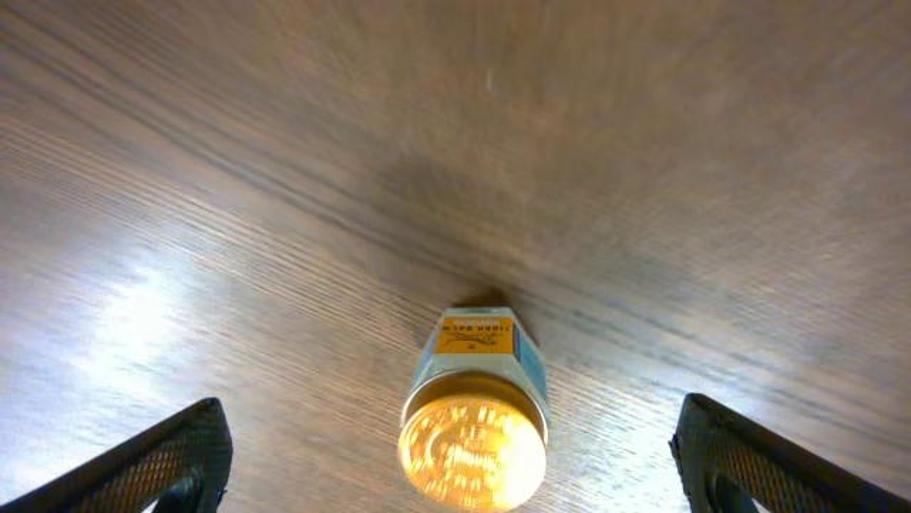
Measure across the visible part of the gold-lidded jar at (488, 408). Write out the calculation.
Real size ≈ 3.9 cm
Edges: (406, 402), (548, 414)
Size in pixels = √((548 − 406)² + (414 − 402)²) = 143 px
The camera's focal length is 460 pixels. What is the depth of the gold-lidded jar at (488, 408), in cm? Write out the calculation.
Distance from the camera = focal length × real size / size in pixels = 460 × 3.9 / 143 = 12.5 cm
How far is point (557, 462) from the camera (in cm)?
18.2
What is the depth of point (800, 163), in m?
0.14
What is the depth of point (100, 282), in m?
0.18
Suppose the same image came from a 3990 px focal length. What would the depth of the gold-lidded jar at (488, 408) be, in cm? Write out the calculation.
Distance from the camera = focal length × real size / size in pixels = 3990 × 3.9 / 143 = 108.8 cm
